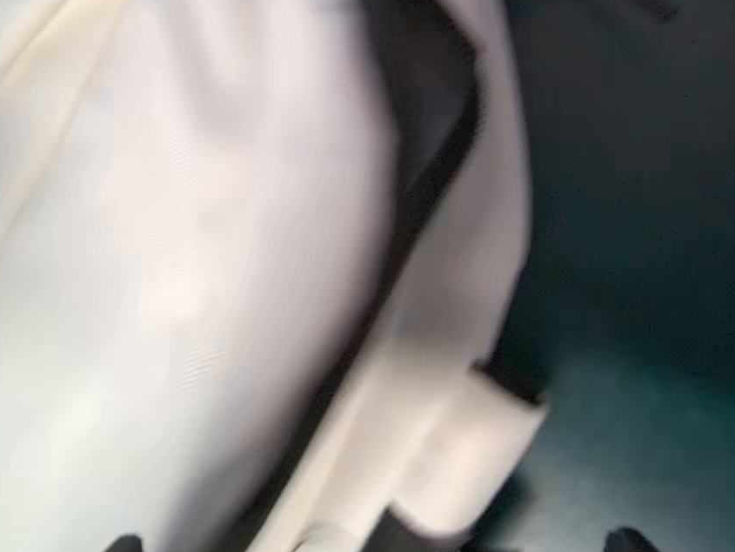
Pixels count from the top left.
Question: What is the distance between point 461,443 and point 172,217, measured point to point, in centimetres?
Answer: A string stretched from point 461,443 to point 172,217 would measure 9.0 centimetres.

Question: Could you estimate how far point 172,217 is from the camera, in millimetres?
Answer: Measured from the camera, point 172,217 is 152 millimetres away.

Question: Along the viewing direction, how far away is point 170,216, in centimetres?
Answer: In this image, the depth of point 170,216 is roughly 15.2 centimetres.

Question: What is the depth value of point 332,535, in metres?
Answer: Looking through the camera, point 332,535 is about 0.145 metres away.

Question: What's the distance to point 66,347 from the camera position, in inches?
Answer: Point 66,347 is at a depth of 6.4 inches.

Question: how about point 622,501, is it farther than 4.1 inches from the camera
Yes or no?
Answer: Yes.

